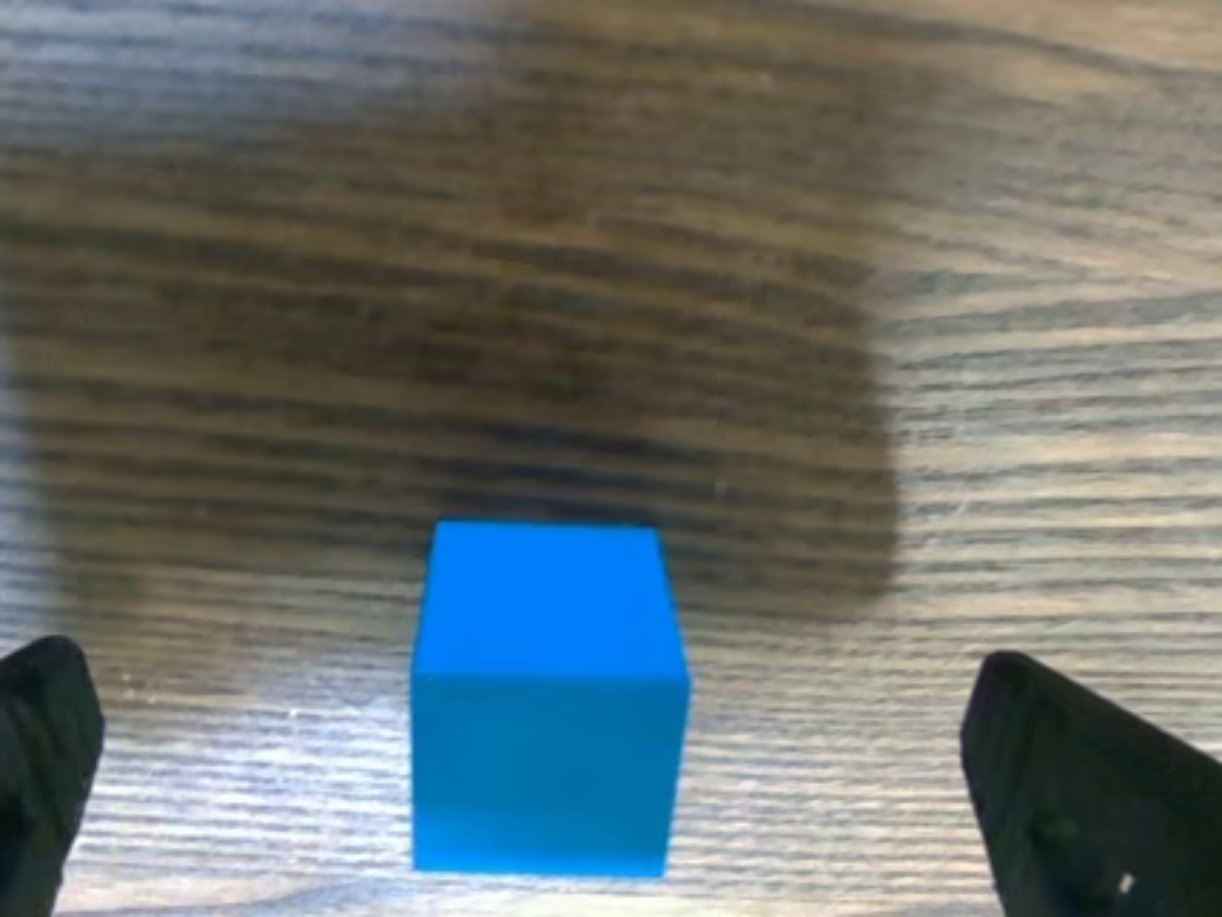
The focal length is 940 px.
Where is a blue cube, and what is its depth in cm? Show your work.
Position in the image: (548, 704)
Opposite edges: (411, 699), (690, 699)
Span in pixels = 690 - 411 = 279 px
Real span ≈ 2.5 cm
Depth = focal length × real span / span in pixels = 940 × 2.5 / 279 = 8.4 cm
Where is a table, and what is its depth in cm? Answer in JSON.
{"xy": [1046, 234], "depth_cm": 9.5}
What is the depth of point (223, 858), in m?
0.13
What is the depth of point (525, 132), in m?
0.09
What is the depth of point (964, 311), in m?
0.10
